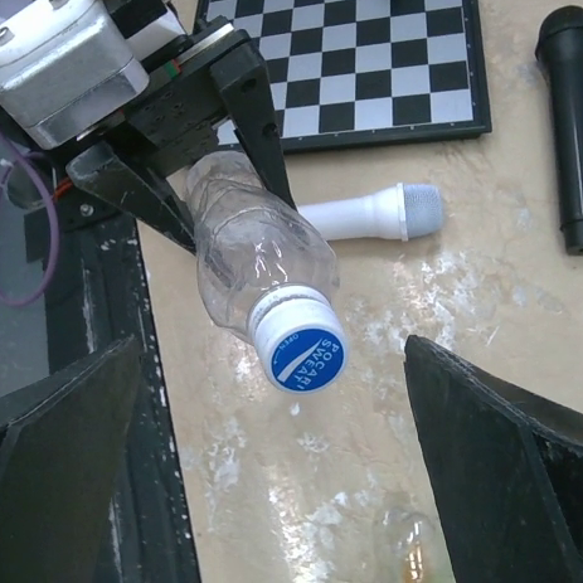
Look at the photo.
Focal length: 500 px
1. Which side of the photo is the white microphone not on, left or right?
Left.
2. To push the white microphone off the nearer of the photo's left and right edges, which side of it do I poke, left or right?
Left.
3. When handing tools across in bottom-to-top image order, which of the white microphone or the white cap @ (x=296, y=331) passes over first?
The white cap.
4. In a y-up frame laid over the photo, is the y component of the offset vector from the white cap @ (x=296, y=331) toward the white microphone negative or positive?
Positive.
